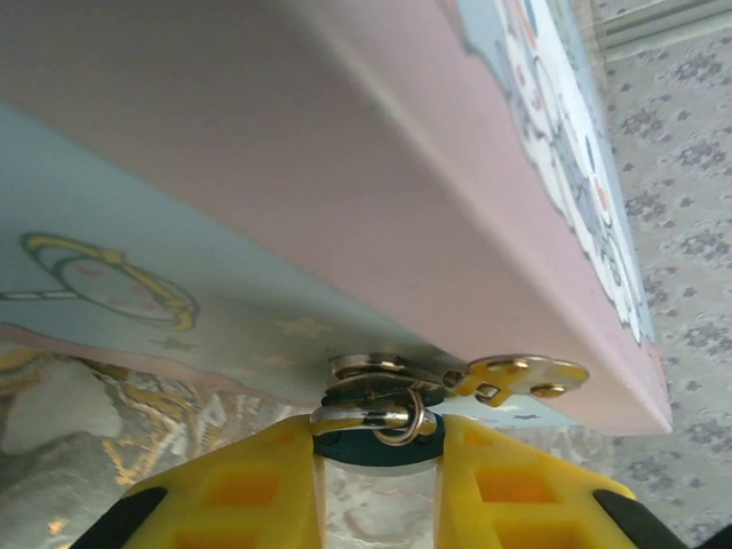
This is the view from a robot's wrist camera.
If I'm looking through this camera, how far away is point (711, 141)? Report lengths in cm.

56.5 cm or so.

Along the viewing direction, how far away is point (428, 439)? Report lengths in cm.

Roughly 8.7 cm from the viewpoint.

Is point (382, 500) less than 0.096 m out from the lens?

No

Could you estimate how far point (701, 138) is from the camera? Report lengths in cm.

57.1 cm from the camera.

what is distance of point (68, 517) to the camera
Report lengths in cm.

Point (68, 517) sits about 9.4 cm away.

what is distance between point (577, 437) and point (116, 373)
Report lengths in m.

Best guess: 0.415 m.

